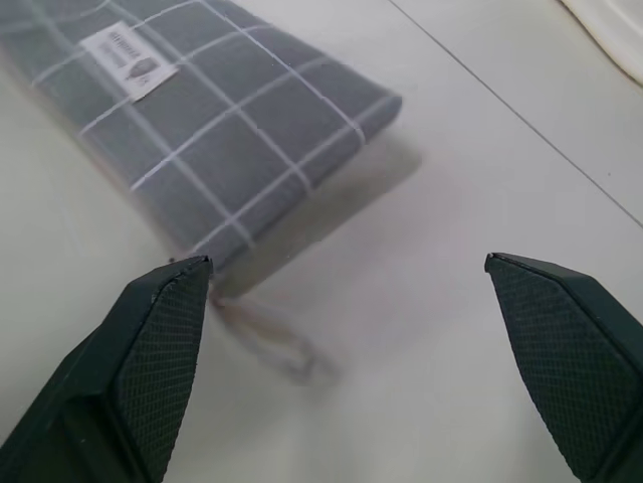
Prompt: Checking: how far is the surface at (318, 462) from my camera right now in cm?
Response: approximately 13.5 cm

Prompt: Tell me how far into the scene the surface at (404, 165) sits, measured from the camera. [cm]
Response: approximately 20.4 cm

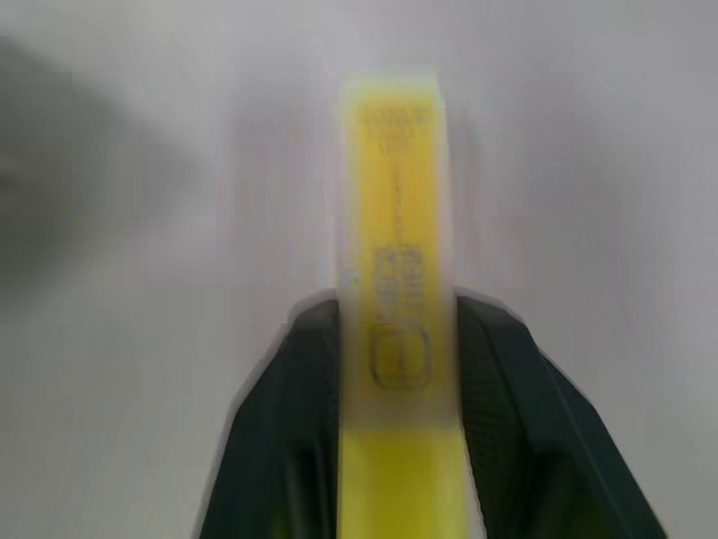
Prompt: Checking: how far is the surface at (436, 445) from my camera right now in cm?
Response: approximately 8.4 cm

Prompt: Tell me how far into the scene the surface at (588, 402) sits, measured from the camera. [cm]
Response: approximately 6.3 cm

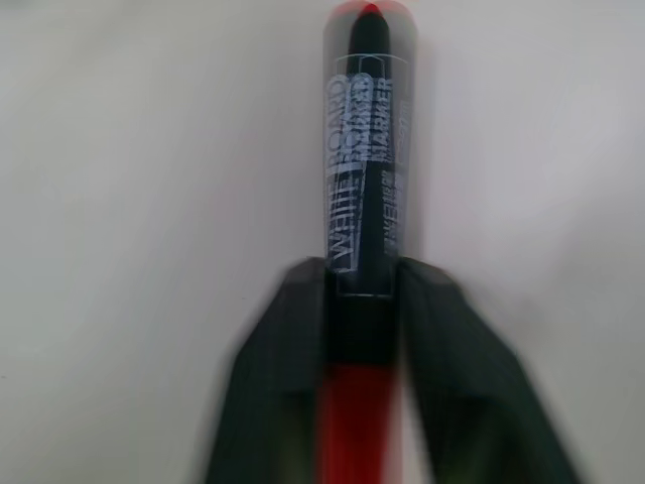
Prompt: Checking: how far is the red marker at pixel (365, 193) from my camera right now in cm?
Response: approximately 8.7 cm

Prompt: Tell me how far into the scene the surface at (409, 199) sits, measured from the camera. [cm]
Response: approximately 10.0 cm

